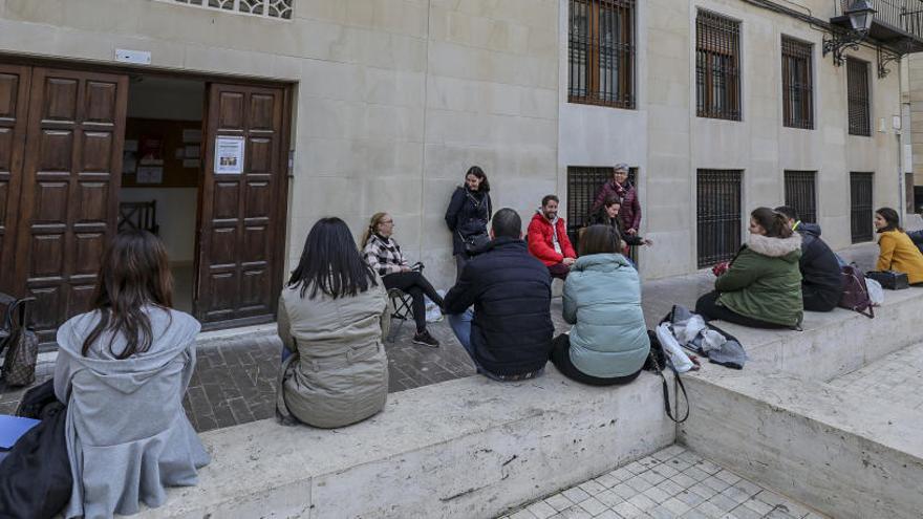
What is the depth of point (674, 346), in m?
4.06
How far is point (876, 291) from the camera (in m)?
6.30
